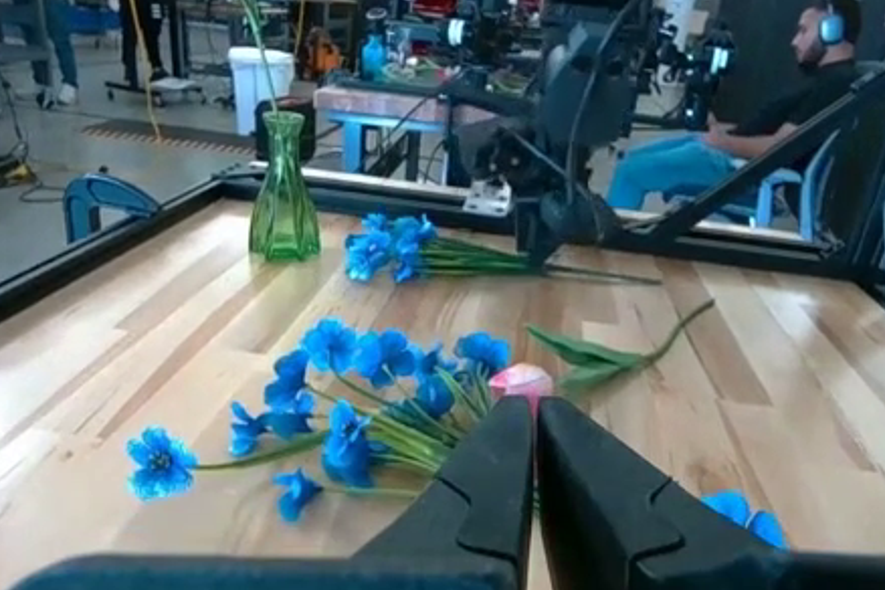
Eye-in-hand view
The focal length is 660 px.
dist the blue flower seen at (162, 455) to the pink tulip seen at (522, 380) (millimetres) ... 197
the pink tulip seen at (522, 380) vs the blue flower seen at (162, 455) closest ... blue flower
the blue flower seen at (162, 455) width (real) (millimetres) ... 25
